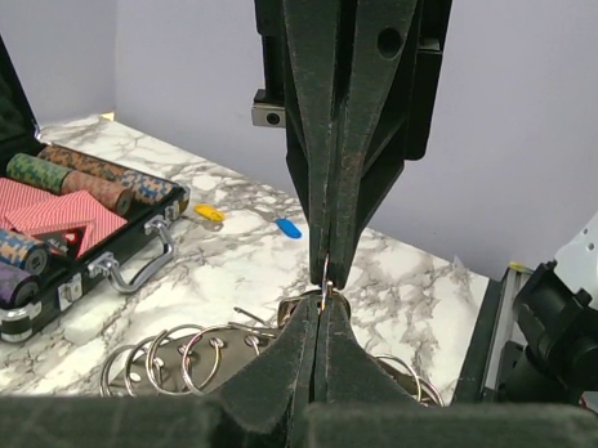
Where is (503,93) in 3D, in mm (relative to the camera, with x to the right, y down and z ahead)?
(271, -173, 654)

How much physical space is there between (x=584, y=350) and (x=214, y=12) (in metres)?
0.70

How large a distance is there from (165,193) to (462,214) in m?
0.42

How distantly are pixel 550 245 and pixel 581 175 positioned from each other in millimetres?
109

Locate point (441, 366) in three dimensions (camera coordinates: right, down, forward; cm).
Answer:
(14.8, 14.8, 50.6)

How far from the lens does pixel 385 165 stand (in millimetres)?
209

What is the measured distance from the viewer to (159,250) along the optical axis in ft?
1.91

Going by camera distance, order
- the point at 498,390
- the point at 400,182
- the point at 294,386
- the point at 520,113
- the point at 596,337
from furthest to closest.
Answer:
the point at 400,182, the point at 520,113, the point at 498,390, the point at 596,337, the point at 294,386

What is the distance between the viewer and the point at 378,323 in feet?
1.80

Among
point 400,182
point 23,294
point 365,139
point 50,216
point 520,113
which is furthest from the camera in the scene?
point 400,182

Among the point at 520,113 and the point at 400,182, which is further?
the point at 400,182

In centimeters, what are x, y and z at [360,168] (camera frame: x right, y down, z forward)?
(2.0, -1.8, 16.5)

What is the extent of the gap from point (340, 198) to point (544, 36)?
0.58m

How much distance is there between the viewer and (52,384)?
0.40 meters

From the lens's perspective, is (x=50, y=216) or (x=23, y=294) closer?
(x=23, y=294)

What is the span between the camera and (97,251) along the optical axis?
1.617 ft

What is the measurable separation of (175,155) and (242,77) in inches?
6.42

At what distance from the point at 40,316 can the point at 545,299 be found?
42.1 cm

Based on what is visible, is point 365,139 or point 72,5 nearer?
point 365,139

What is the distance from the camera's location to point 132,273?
1.756ft

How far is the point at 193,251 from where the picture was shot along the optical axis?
1.972 ft

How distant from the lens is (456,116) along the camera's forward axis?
2.269ft

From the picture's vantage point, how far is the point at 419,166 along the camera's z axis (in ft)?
2.43
